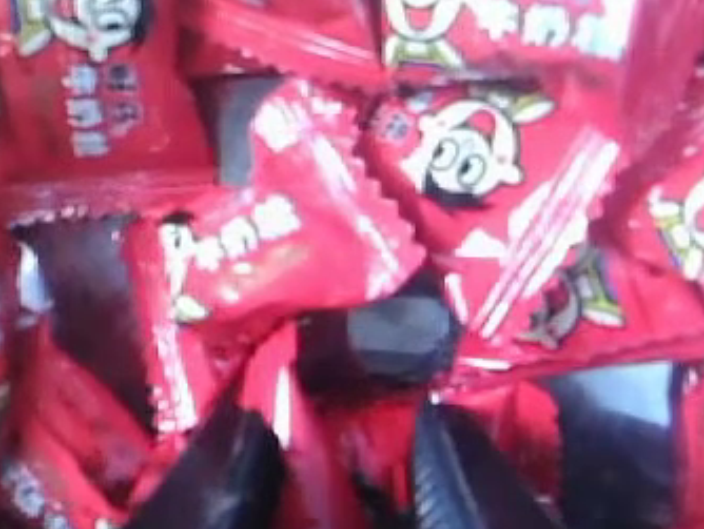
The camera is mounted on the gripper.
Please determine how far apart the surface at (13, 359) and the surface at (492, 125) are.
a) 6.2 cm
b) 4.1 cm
a) 6.2 cm
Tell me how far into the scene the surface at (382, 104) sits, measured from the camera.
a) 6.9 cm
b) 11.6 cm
b) 11.6 cm
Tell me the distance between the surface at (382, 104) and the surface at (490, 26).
1.8 cm
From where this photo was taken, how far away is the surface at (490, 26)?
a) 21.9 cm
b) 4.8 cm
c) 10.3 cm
c) 10.3 cm
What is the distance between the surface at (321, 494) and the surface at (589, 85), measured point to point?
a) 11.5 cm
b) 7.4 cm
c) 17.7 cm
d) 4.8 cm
d) 4.8 cm
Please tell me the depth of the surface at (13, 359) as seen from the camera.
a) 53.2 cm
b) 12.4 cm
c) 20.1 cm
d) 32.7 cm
b) 12.4 cm
